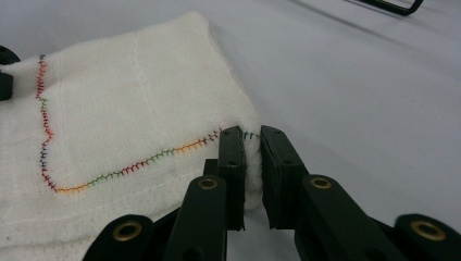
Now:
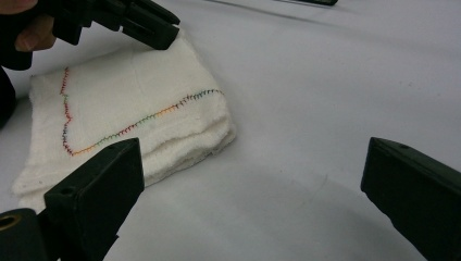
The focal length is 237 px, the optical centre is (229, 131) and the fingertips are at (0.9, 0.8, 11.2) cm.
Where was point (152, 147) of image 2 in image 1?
[173, 202]
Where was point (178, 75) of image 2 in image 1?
[206, 93]
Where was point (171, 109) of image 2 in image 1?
[196, 145]
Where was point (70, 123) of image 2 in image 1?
[50, 142]
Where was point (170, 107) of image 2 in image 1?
[195, 142]
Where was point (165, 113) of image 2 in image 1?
[189, 150]
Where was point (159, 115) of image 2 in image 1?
[179, 152]
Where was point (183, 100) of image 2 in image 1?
[213, 135]
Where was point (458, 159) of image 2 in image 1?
out of view
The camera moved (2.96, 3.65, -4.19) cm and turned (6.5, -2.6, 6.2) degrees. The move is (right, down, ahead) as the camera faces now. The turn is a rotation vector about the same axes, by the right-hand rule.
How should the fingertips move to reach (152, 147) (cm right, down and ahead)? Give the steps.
In image 1: (173, 202)
Lens distortion: small
Corrected for the turn = (173, 202) rotated by (-6.5, 2.6, -6.2) degrees = (192, 237)
Disparity in y = 237 - 147 = 90 px
Pixels from centre = 237 - 131 = 106 px
Depth = (focal length * move down - pixels from centre * move ahead) / disparity = (237 * 3.65 - 106 * (-4.19)) / 90 = (865.05 - (-444.14)) / 90 = 1309.19 / 90 = 14.5 cm
Right of the camera = (x - centre x) * depth / focal length = (152 - 229) * 14.5 / 237 = -4.7 cm
Down from the camera = (y - centre y) * depth / focal length = (147 - 131) * 14.5 / 237 = 1.0 cm
From the fingertips = (right, down, depth) - fingertips = (-4.7, 1.0, 14.5) - (0.9, 0.8, 11.2) = (-5.6, 0.2, 3.3) cm
Between the fingers? no
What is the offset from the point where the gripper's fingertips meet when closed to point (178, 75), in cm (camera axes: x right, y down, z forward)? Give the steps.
In image 1: (206, 93)
Lens distortion: small
Corrected for the turn = (206, 93) rotated by (-6.5, 2.6, -6.2) degrees = (215, 122)
Disparity in y = 122 - 75 = 47 px
Pixels from centre = 122 - 131 = -9 px
Depth = (focal length * move down - pixels from centre * move ahead) / disparity = (237 * 3.65 - (-9) * (-4.19)) / 47 = (865.05 - 37.71) / 47 = 827.34 / 47 = 17.6 cm
Right of the camera = (x - centre x) * depth / focal length = (178 - 229) * 17.6 / 237 = -3.8 cm
Down from the camera = (y - centre y) * depth / focal length = (75 - 131) * 17.6 / 237 = -4.2 cm
From the fingertips = (right, down, depth) - fingertips = (-3.8, -4.2, 17.6) - (0.9, 0.8, 11.2) = (-4.7, -5.0, 6.4) cm
Between the fingers? no
